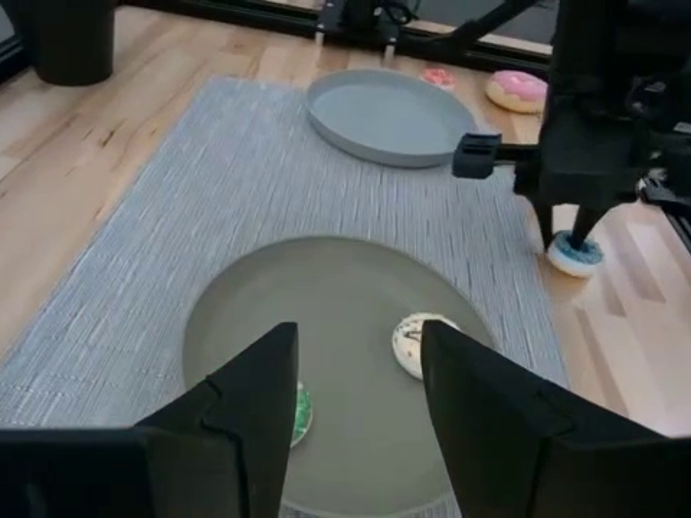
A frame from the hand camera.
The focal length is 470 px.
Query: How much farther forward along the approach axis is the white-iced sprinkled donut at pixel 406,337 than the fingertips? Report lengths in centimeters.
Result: 17.4 cm along the approach axis.
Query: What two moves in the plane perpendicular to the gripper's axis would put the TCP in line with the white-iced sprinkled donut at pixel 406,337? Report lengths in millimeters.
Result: Shift 45 mm to the right and 94 mm down.
